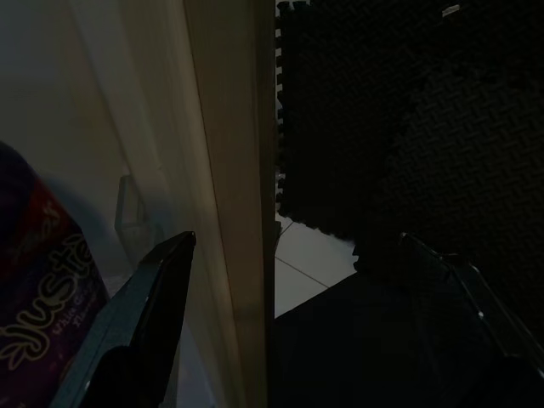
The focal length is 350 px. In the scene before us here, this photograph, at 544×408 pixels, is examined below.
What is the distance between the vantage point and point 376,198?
84.8 cm

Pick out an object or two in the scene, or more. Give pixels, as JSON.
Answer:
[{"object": "purple packet", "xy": [39, 288]}]

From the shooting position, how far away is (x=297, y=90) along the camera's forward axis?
0.91 m

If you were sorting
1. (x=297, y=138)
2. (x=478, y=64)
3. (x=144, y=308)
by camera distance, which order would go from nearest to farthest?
(x=144, y=308) → (x=478, y=64) → (x=297, y=138)

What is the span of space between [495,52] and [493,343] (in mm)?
755

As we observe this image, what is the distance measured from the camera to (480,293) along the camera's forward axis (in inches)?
3.01

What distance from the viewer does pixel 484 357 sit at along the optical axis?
0.07 metres

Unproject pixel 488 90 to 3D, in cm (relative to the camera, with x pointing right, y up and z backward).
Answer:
(41.6, 22.1, -66.9)

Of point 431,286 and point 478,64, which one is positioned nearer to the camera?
point 431,286

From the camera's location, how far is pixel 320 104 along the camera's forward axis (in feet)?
2.90

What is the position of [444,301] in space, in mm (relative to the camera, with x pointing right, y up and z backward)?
(42, -24, -86)

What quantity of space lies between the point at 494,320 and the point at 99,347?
0.08 metres

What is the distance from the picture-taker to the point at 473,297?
7.6 centimetres

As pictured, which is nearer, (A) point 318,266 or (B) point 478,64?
(B) point 478,64

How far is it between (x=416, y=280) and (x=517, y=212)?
0.74 metres

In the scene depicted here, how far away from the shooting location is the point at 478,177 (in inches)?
28.57

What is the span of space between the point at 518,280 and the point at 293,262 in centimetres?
51.9

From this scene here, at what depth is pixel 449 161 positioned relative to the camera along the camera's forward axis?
2.473 ft
